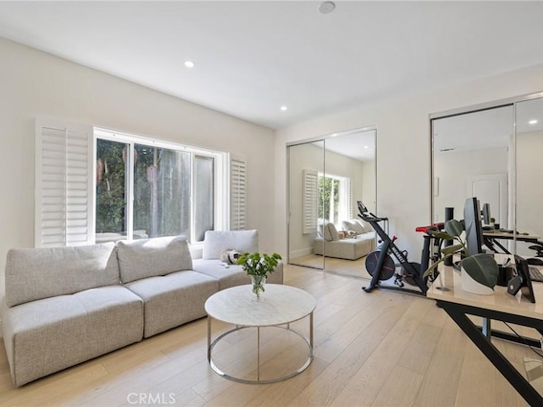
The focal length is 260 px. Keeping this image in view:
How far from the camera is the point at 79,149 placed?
2862 millimetres

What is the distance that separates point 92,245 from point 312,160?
3590mm

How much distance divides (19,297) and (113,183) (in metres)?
1.48

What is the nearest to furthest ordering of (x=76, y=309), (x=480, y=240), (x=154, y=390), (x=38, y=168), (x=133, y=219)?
1. (x=480, y=240)
2. (x=154, y=390)
3. (x=76, y=309)
4. (x=38, y=168)
5. (x=133, y=219)

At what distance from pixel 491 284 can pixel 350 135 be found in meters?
3.58

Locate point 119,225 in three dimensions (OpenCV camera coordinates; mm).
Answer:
(-1892, 280, 3336)

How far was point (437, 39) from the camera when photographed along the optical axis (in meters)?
2.39

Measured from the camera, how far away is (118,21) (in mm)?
2231

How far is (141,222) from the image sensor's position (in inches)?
140

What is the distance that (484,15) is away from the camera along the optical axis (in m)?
2.08

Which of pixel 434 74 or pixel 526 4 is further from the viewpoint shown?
pixel 434 74

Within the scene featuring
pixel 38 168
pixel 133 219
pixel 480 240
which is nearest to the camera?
pixel 480 240

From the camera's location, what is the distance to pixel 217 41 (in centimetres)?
248

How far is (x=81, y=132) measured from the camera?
2881mm

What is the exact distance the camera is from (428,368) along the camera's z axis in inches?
74.4

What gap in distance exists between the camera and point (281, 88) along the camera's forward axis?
347 cm

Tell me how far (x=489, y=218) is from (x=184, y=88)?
4181 mm

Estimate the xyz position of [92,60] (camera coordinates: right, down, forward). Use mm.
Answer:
(-1884, -1508, 2835)

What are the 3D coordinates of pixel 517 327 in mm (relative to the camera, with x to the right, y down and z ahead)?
(2427, 1218, 2482)

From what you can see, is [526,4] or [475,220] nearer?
[475,220]

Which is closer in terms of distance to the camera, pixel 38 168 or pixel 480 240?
pixel 480 240

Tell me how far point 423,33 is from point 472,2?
405 millimetres

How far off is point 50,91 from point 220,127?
216cm
